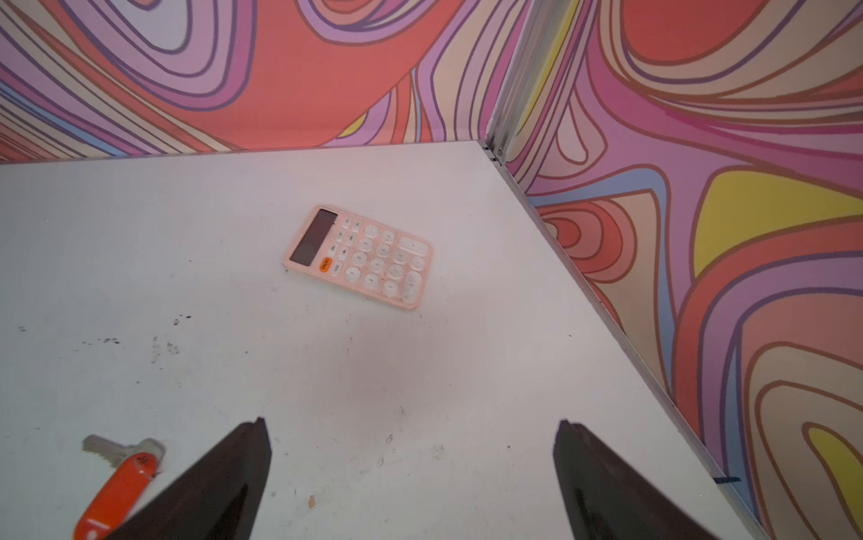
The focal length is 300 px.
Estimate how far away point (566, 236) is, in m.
0.459
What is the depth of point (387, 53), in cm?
39.5
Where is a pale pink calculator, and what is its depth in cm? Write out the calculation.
Position in the image: (355, 252)
Endpoints: (297, 234), (427, 276)
Size in pixels = sqrt((427 - 297)^2 + (276 - 234)^2) = 137 px
Physical size ≈ 14.1 cm
Distance = focal length * physical size / size in pixels = 300 * 14.1 / 137 = 30.9 cm
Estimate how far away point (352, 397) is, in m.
0.248
